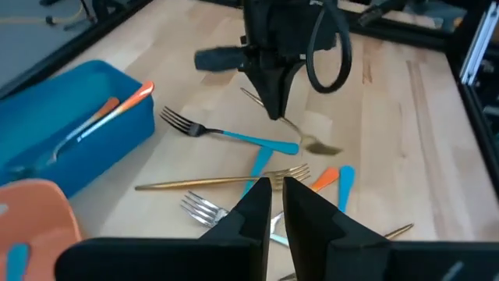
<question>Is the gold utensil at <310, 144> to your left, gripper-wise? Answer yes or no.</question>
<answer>no</answer>
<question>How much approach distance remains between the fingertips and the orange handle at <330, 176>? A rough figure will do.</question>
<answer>Along the gripper's pointing direction, the orange handle at <330, 176> lies ahead of the fingertips by 0.21 m.</answer>
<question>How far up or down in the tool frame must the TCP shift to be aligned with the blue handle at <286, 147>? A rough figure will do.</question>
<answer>In the gripper's frame, the vertical correction needed to align with the blue handle at <286, 147> is 0.08 m down.</answer>
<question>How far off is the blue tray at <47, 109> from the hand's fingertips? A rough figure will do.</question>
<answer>From the fingertips, the distance to the blue tray at <47, 109> comes to 0.37 m.</answer>
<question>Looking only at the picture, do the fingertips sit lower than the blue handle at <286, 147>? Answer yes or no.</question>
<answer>Yes.</answer>
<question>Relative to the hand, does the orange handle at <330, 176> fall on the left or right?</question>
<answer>To reach the orange handle at <330, 176>, the hand has to go right.</answer>
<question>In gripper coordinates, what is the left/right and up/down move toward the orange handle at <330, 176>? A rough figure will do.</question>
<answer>The in-plane displacement from the gripper axis to the orange handle at <330, 176> amounts to 0.09 m right and 0.10 m down.</answer>
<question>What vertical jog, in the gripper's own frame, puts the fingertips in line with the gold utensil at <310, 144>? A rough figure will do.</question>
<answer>The gripper's vertical error to the gold utensil at <310, 144>, expressed in its own frame, is 0.07 m down.</answer>
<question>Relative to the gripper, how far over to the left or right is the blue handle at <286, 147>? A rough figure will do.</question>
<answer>The side offset from the fingertips to the blue handle at <286, 147> works out to 0.04 m right.</answer>
